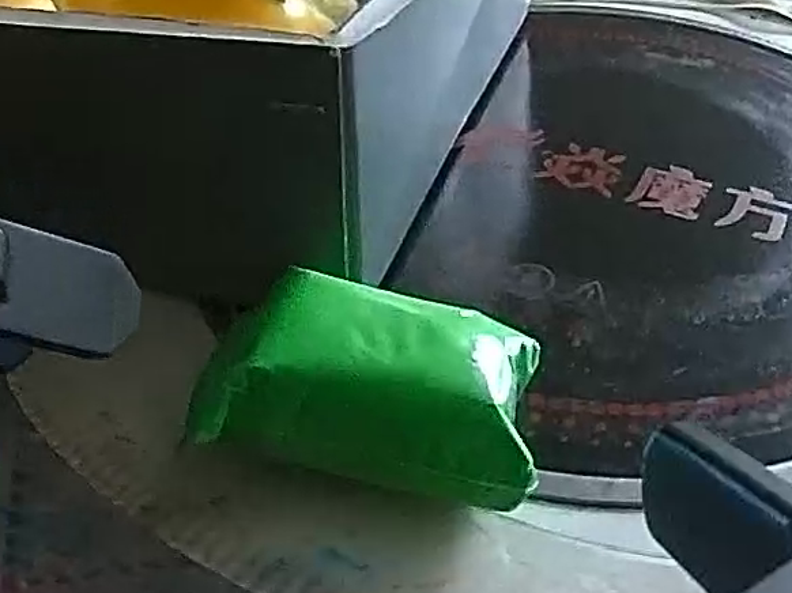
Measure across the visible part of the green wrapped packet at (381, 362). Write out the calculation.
Real size ≈ 3.7 cm
Edges: (353, 482), (398, 293)
Size in pixels = sqrt((398 - 353)^2 + (482 - 293)^2) = 194 px
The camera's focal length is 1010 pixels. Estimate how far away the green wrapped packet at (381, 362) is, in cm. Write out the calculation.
Depth = focal length * real size / size in pixels = 1010 * 3.7 / 194 = 19.3 cm
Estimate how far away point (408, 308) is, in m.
0.191
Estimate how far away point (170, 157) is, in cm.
21.5
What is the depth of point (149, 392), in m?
0.211
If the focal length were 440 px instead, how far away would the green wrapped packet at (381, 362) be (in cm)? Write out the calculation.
Depth = focal length * real size / size in pixels = 440 * 3.7 / 194 = 8.4 cm
